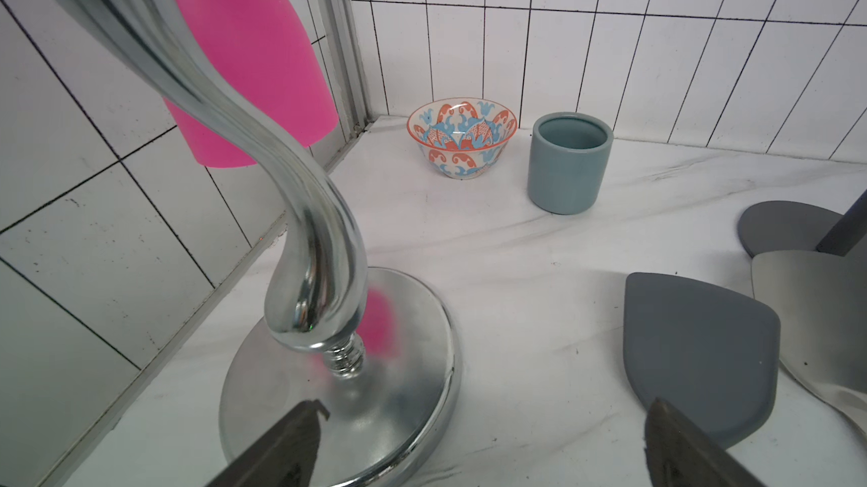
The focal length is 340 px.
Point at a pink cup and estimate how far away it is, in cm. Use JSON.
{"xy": [251, 38], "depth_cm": 16.9}
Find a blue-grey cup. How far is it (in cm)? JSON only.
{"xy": [569, 161], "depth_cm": 29.4}
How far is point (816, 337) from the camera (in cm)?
24.2
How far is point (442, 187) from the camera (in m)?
0.365
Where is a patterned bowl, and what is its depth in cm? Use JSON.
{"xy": [461, 137], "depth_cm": 41.1}
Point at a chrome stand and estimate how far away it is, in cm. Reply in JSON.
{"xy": [403, 378], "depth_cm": 20.4}
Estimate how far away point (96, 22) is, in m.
0.078
